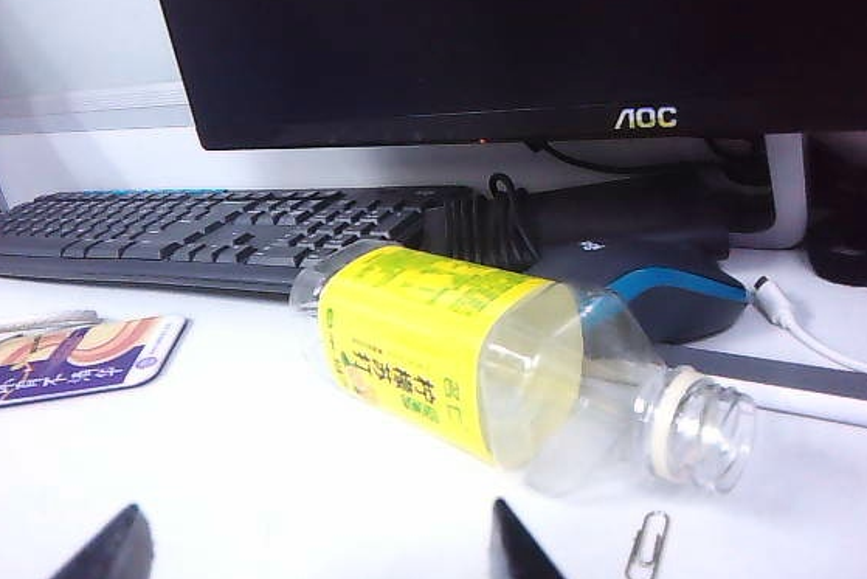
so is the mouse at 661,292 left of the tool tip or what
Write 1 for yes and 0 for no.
0
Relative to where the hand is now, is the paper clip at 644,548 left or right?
Right, I think.
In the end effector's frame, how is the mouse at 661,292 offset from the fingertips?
Measured from the fingertips in the gripper's frame, the mouse at 661,292 lies 110 mm to the right, 80 mm down and 161 mm forward.
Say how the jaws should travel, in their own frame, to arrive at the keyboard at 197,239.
Move 124 mm to the left, 161 mm down and 326 mm forward.
